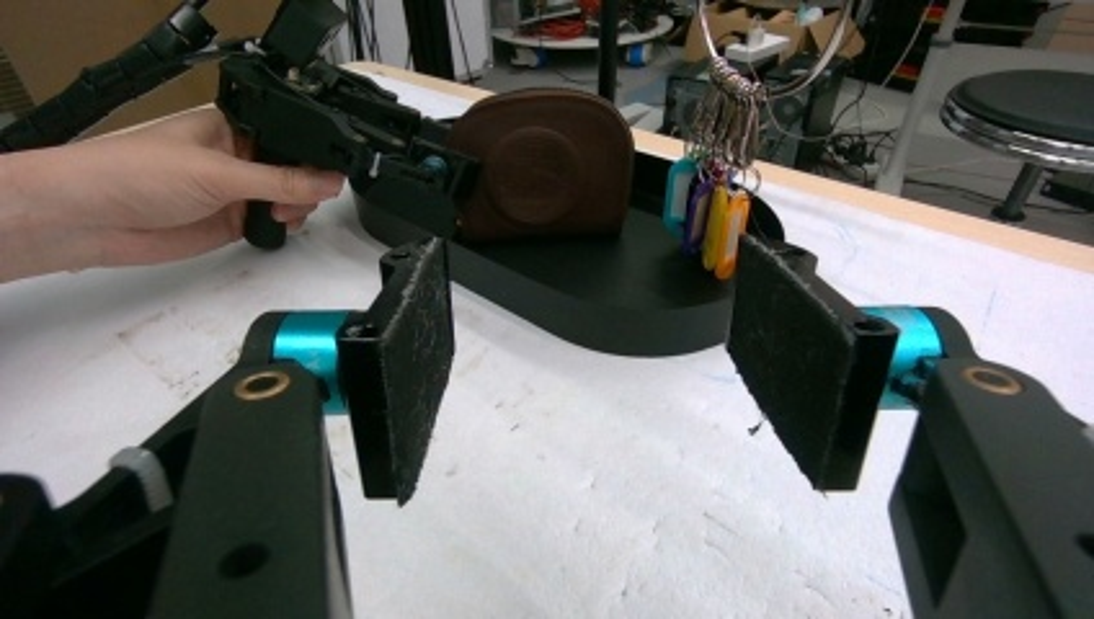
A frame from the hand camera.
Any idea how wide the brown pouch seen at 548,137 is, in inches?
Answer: About 3.3 in.
